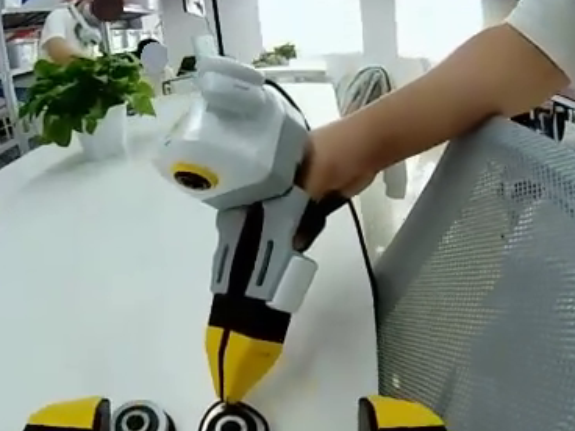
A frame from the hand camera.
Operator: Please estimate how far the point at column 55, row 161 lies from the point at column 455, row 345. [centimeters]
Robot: approx. 103.8 centimeters
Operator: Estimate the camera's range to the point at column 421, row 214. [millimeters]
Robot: approx. 293 millimeters
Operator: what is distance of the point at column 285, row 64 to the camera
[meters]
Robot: approx. 3.945 meters
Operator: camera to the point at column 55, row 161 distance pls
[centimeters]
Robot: approx. 80.2 centimeters
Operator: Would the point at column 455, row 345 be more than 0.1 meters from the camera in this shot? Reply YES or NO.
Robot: YES
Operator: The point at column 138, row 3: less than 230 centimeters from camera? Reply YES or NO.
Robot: NO
